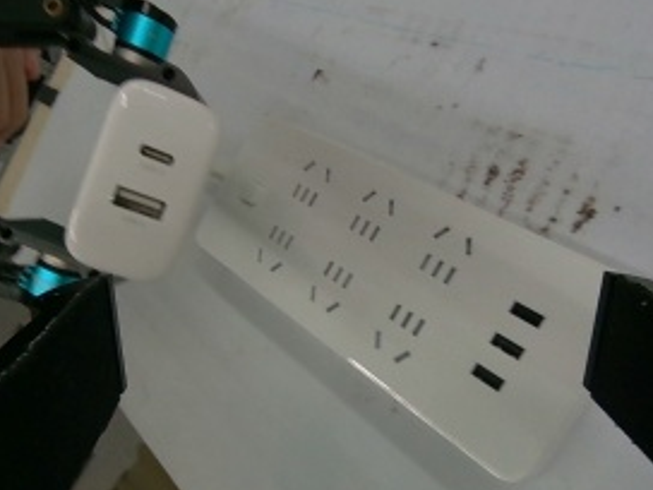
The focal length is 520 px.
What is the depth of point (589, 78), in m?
0.232
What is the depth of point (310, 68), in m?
0.332
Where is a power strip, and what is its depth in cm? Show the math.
Pixel: (445, 299)
Edge pixels: (355, 363), (465, 205)
Span in pixels = √((465 - 355)² + (363 - 205)²) = 193 px
True span ≈ 8.3 cm
Depth = focal length × true span / span in pixels = 520 × 8.3 / 193 = 22.4 cm
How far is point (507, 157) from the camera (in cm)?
24.5
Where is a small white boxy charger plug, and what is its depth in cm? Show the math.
Pixel: (133, 222)
Edge pixels: (115, 272), (175, 92)
Span in pixels = √((175 - 115)² + (272 - 92)²) = 190 px
True span ≈ 4.7 cm
Depth = focal length × true span / span in pixels = 520 × 4.7 / 190 = 12.9 cm
